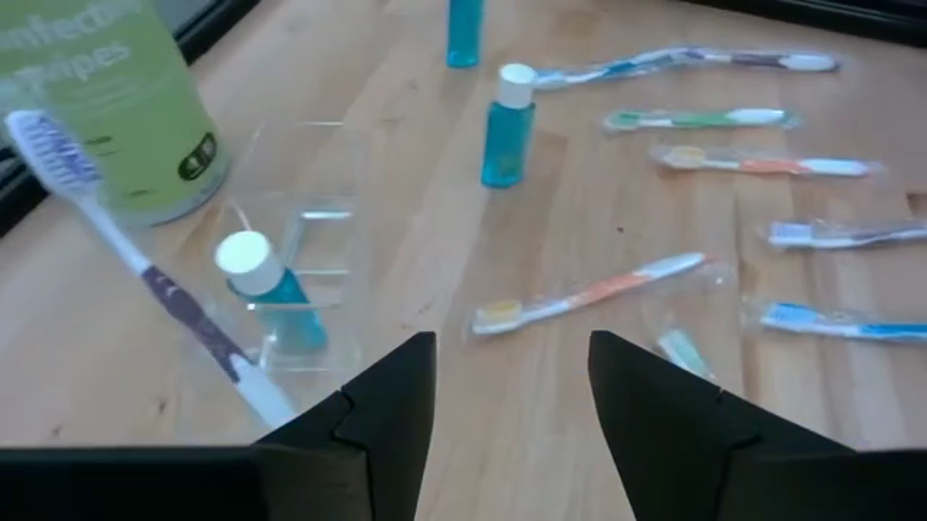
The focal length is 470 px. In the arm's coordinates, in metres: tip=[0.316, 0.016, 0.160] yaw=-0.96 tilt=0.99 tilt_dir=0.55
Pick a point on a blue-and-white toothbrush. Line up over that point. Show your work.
Blue-and-white toothbrush: pixel (784, 316)
Spot straight below the gripper: (460, 491)
Gap right in the picture ~ 0.206 m
Gap up in the picture ~ 0.100 m
Picture right, in the arm's axes = (cos(yaw), sin(yaw)) = (cos(-0.96), sin(-0.96)) = (0.574, -0.819)
Picture up, in the arm's axes = (-sin(yaw), cos(yaw)) = (0.819, 0.574)
Move = gap right * picture right + gap up * picture up = 0.206 * (0.574, -0.819) + 0.100 * (0.819, 0.574) = (0.200, -0.111) m
Target = tip + move = (0.316, 0.016) + (0.200, -0.111) = (0.516, -0.095) m
Distance to move = sqrt(0.200**2 + (-0.111)**2) = 0.229 m
Already lined up (within 0.02 m)? 0.229 >= 0.02, so no
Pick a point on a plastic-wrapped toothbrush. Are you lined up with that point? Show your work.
Plastic-wrapped toothbrush: pixel (626, 120)
Spot straight below the gripper: (460, 491)
Gap right in the picture ~ 0.144 m
Gap up in the picture ~ 0.297 m
Picture right, in the arm's axes = (cos(yaw), sin(yaw)) = (cos(-0.96), sin(-0.96)) = (0.574, -0.819)
Picture up, in the arm's axes = (-sin(yaw), cos(yaw)) = (0.819, 0.574)
Move = gap right * picture right + gap up * picture up = 0.144 * (0.574, -0.819) + 0.297 * (0.819, 0.574) = (0.326, 0.053) m
Target = tip + move = (0.316, 0.016) + (0.326, 0.053) = (0.642, 0.069) m
Distance to move = sqrt(0.326**2 + 0.053**2) = 0.330 m
Lined up (within 0.02 m)? 0.330 >= 0.02, so no
